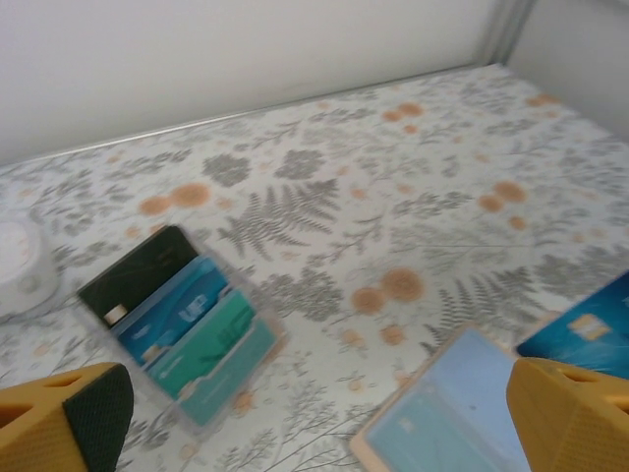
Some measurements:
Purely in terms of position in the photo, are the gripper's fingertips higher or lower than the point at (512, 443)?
higher
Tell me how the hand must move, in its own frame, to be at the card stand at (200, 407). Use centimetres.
8.2 cm left, 15.6 cm down, 12.5 cm forward
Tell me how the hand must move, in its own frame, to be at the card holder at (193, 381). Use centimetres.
8.6 cm left, 13.7 cm down, 13.2 cm forward
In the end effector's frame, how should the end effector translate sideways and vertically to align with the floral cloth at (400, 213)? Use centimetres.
9.7 cm right, 9.5 cm down
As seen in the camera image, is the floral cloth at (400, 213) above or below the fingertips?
above
